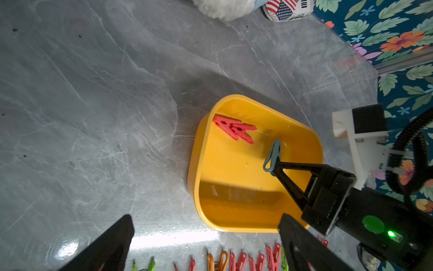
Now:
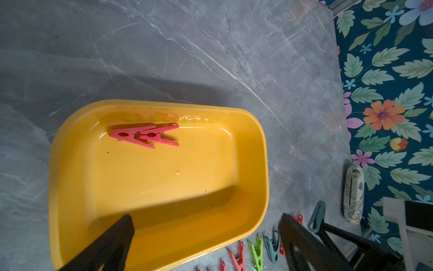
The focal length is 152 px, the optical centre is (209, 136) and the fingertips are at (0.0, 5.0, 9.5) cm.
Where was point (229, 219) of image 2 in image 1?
[273, 216]
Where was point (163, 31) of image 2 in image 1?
[257, 55]
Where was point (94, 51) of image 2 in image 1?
[215, 57]
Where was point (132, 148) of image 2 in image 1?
[223, 134]
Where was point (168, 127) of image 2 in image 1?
[249, 127]
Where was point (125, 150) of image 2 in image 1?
[219, 135]
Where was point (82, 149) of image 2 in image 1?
[207, 126]
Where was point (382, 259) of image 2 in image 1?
out of view
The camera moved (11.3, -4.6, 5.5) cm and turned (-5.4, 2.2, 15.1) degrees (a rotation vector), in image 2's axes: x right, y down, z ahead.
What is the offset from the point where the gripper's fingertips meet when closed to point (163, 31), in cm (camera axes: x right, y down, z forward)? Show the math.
In image 1: (257, 55)
Lens distortion: small
Corrected for the turn = (257, 55) rotated by (5.4, -2.2, -15.1) degrees = (228, 27)
Parallax in x = 228 - 163 = 65 px
Pixels from centre = 228 - 209 = 19 px
Depth = (focal length × move right - pixels from centre × move ahead) / parallax = (152 × 11.3 - 19 × 5.5) / 65 = (1717.6 - 104.5) / 65 = 1613.1 / 65 = 24.8 cm
Right of the camera ≈ -7.6 cm
Down from the camera ≈ -16.0 cm
From the fingertips = (right, down, depth) - fingertips = (-7.6, -16.0, 24.8) - (0.0, 5.0, 9.5) = (-7.6, -21.0, 15.3) cm
Between the fingers? no
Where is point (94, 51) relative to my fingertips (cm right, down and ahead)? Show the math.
In image 1: (215, 57)
Lens distortion: small
Corrected for the turn = (215, 57) rotated by (5.4, -2.2, -15.1) degrees = (185, 40)
Parallax in x = 185 - 94 = 91 px
Pixels from centre = 185 - 209 = -24 px
Depth = (focal length × move right - pixels from centre × move ahead) / parallax = (152 × 11.3 - (-24) × 5.5) / 91 = (1717.6 - (-132)) / 91 = 1849.6 / 91 = 20.3 cm
Right of the camera ≈ -15.4 cm
Down from the camera ≈ -10.7 cm
From the fingertips = (right, down, depth) - fingertips = (-15.4, -10.7, 20.3) - (0.0, 5.0, 9.5) = (-15.4, -15.7, 10.8) cm
Between the fingers? no
